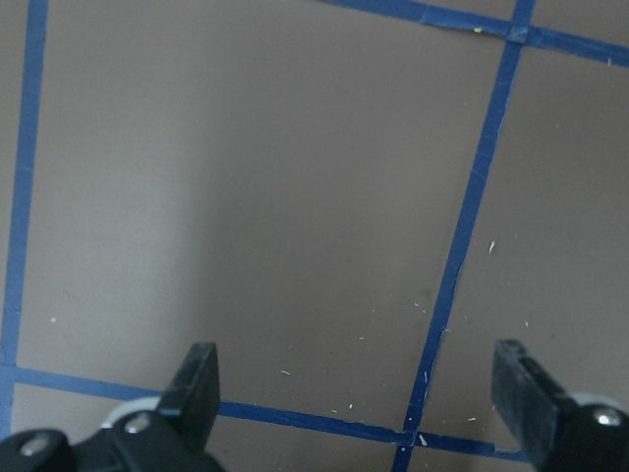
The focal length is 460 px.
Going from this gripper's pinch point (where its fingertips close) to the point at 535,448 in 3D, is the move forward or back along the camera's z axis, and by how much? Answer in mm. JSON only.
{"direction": "back", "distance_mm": 52}

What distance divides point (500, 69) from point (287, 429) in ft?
0.776

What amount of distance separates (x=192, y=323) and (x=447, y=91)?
0.190 metres

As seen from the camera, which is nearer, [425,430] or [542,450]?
[542,450]

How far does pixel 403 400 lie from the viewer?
0.274 meters

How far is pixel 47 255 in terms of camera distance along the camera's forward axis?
25.3 centimetres

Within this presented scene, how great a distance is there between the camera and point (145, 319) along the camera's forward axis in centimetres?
26.1

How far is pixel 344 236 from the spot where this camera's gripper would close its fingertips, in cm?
10.3

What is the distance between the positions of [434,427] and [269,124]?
0.666 ft

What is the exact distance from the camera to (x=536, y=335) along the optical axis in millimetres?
269

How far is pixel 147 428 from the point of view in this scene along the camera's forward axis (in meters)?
0.096

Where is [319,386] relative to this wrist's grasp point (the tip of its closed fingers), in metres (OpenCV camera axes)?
(-0.013, 0.051, 0.112)

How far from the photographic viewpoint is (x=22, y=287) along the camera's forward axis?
255 mm

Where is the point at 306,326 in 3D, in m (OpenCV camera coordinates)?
(-0.009, 0.053, 0.264)

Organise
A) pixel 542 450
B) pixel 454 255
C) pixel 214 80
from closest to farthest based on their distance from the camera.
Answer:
1. pixel 542 450
2. pixel 214 80
3. pixel 454 255

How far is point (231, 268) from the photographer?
10.12 inches

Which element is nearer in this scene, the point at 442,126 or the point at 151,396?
the point at 442,126

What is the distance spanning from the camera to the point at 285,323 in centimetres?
26.4

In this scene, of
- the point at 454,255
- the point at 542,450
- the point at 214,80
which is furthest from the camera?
the point at 454,255

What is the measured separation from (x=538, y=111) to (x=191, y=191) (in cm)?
19.2

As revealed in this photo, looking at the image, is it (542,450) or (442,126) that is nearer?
(542,450)

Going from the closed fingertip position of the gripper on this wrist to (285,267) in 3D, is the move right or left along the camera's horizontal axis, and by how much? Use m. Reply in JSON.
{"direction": "left", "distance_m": 0.032}

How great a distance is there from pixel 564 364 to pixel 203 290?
8.52 inches

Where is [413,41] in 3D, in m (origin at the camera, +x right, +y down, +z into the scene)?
(0.047, -0.100, 0.238)

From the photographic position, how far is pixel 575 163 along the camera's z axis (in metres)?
0.252

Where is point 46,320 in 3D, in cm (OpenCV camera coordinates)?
(-15.6, 4.8, 25.9)

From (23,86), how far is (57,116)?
0.022m
